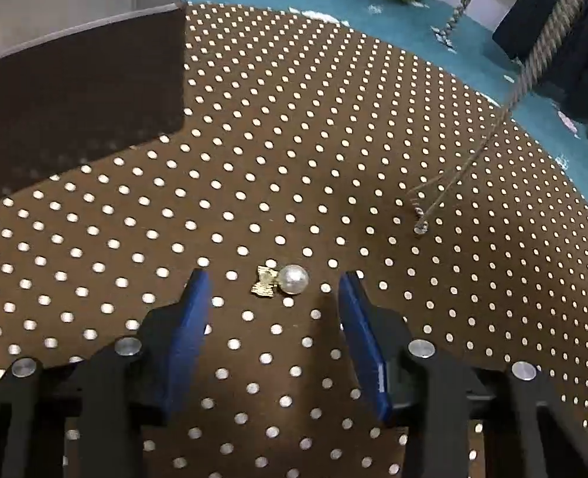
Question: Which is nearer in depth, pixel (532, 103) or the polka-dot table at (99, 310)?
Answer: The nearer one is the polka-dot table at (99, 310).

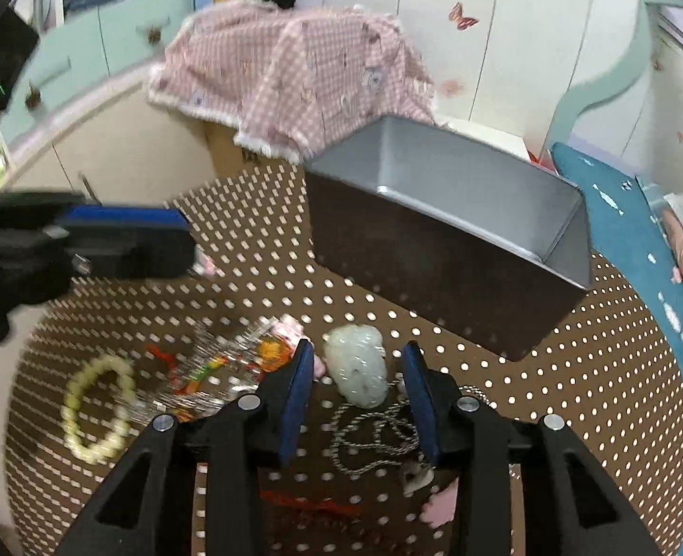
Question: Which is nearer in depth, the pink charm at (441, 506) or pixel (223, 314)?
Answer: The nearer one is the pink charm at (441, 506).

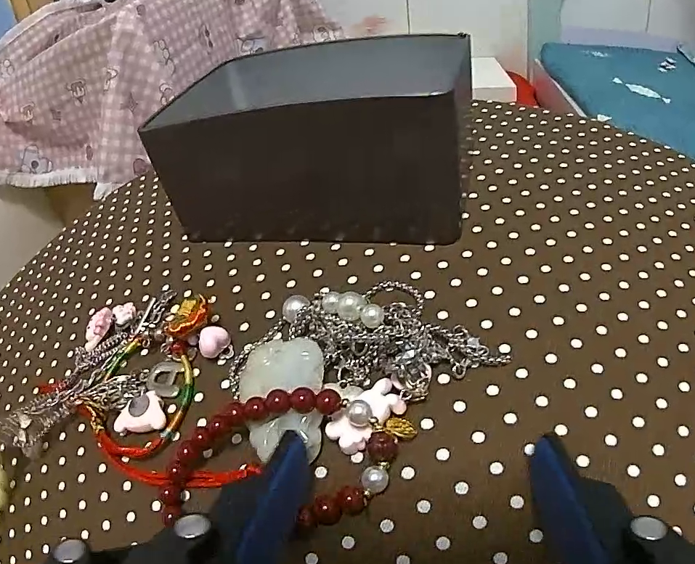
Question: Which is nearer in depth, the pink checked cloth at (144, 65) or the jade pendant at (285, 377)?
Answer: The nearer one is the jade pendant.

